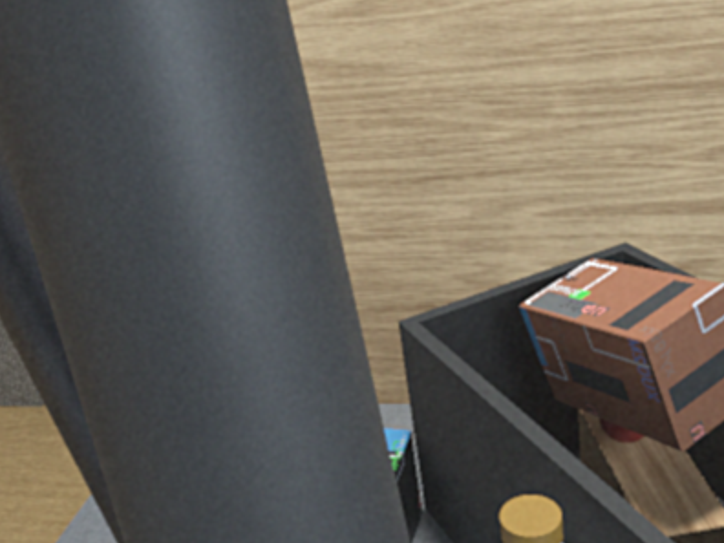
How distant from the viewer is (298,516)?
0.25 meters

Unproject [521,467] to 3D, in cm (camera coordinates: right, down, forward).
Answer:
(9.3, 11.4, 54.5)

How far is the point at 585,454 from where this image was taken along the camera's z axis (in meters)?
0.69

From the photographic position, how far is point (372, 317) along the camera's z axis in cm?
112.6

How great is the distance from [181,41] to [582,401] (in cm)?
47.5

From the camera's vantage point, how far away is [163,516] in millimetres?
248

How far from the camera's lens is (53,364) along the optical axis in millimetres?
459

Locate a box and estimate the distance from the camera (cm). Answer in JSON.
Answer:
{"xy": [642, 350], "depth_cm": 53.4}

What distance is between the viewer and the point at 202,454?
0.24 metres

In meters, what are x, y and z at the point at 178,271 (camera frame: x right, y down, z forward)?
(-0.045, 0.000, 0.227)

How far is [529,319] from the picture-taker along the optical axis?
63.5 centimetres

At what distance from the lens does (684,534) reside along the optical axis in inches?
22.16
